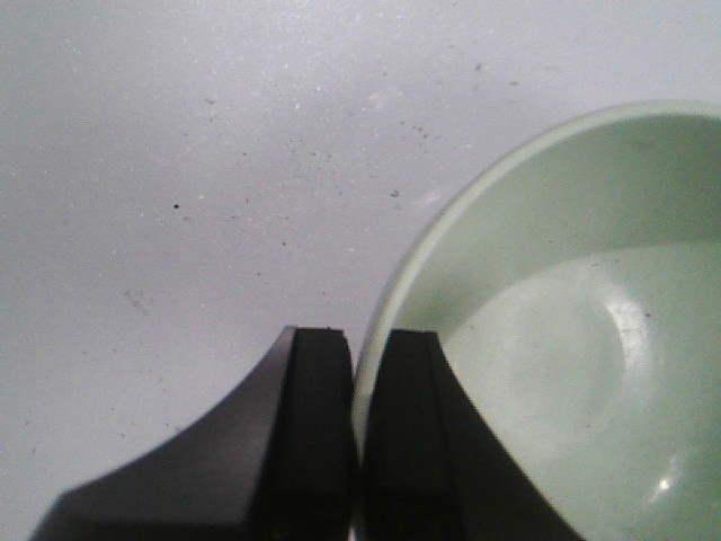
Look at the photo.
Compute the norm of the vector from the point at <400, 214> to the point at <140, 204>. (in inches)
Looks like 3.6 inches.

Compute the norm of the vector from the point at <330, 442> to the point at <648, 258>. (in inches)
Looks like 4.8 inches.

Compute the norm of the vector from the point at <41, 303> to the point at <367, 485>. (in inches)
Looks like 6.5 inches.

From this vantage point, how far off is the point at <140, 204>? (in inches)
The point at <140, 204> sits about 7.8 inches away.

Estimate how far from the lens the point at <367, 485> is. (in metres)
I'd say 0.082 metres.

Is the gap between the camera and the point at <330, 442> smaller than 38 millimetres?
No

